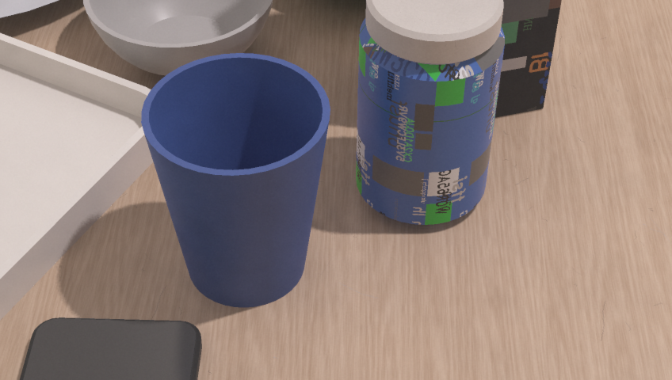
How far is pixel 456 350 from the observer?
0.480m

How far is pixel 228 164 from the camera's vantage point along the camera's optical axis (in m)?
0.507

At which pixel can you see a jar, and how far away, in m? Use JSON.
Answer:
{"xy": [427, 105], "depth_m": 0.474}

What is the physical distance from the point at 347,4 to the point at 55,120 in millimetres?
180

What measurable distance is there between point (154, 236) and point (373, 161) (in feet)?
0.344

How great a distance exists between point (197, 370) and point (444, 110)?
14.5cm

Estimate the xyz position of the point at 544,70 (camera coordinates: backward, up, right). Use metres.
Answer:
(-0.571, 0.059, 0.102)

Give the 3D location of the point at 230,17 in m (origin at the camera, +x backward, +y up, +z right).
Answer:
(-0.632, 0.094, -0.058)

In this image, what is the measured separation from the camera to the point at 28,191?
54.1 cm

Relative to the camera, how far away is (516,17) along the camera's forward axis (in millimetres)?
543

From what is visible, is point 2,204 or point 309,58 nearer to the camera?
point 2,204

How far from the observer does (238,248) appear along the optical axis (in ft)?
1.515

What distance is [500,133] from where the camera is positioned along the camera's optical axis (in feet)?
1.893

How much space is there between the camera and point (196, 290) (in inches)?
19.75

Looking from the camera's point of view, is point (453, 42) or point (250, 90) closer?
point (453, 42)

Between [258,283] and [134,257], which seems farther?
[134,257]

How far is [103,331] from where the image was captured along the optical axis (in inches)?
18.70

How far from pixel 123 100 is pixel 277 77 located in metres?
0.129
